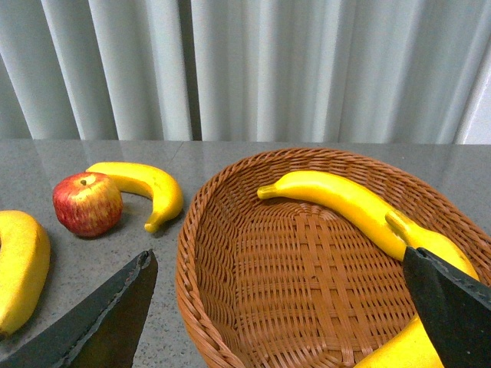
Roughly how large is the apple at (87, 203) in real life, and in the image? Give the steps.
True size ≈ 7.7 cm
Edges: (78, 173), (98, 235)
Apparent size = √((98 − 78)² + (235 − 173)²) = 65 px
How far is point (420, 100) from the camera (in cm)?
61.0
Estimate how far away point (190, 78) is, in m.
0.582
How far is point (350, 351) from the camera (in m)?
0.226
